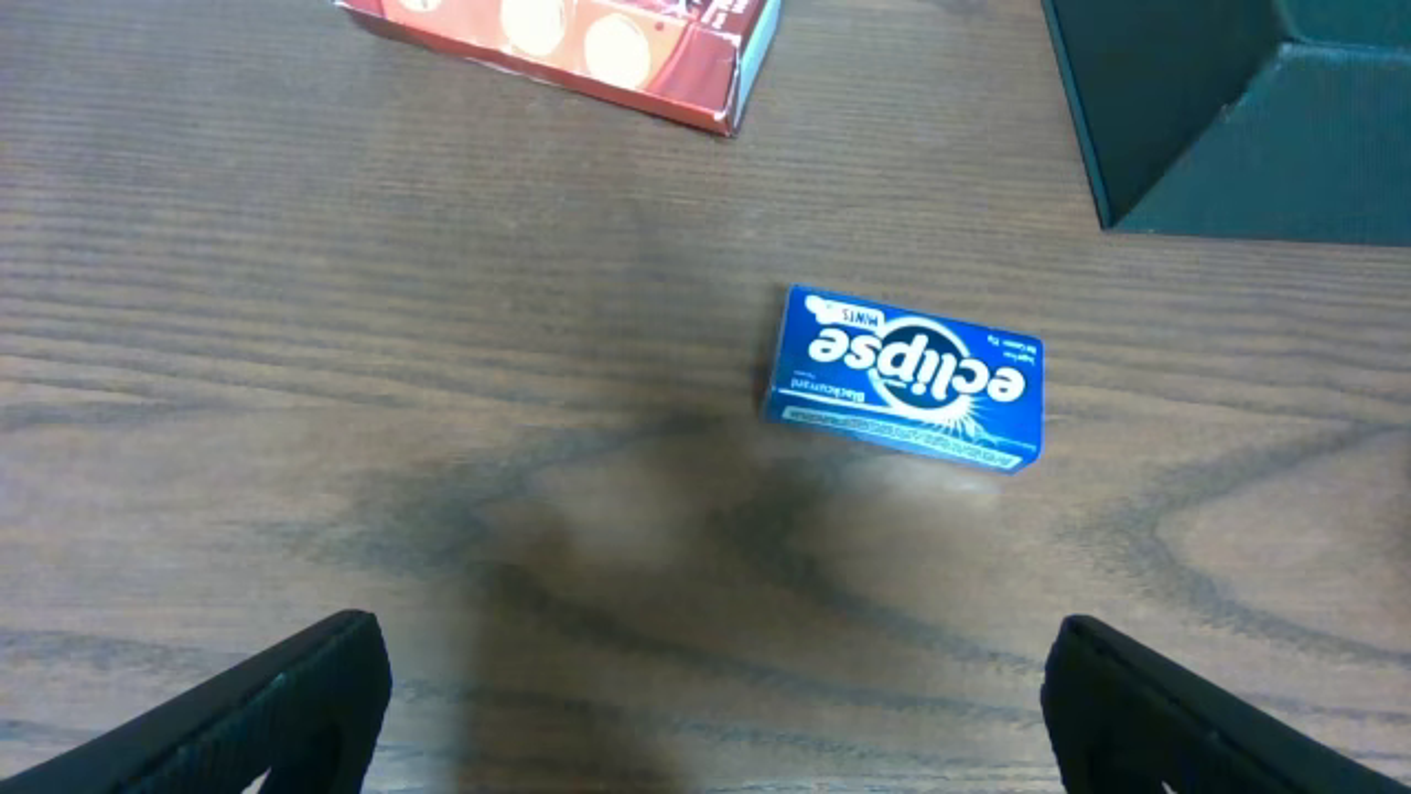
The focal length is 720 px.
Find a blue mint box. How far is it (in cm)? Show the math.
Position in the image: (913, 382)
Edge pixels: (778, 351), (1040, 409)
Apparent size = sqrt((1040 - 778)^2 + (409 - 351)^2) = 268 px
Real size ≈ 7.5 cm
Depth = focal length * real size / apparent size = 720 * 7.5 / 268 = 20.1 cm
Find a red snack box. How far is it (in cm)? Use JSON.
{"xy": [664, 56], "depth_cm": 22.7}
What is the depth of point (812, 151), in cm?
25.7
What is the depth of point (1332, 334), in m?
0.245
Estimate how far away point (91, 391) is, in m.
0.201
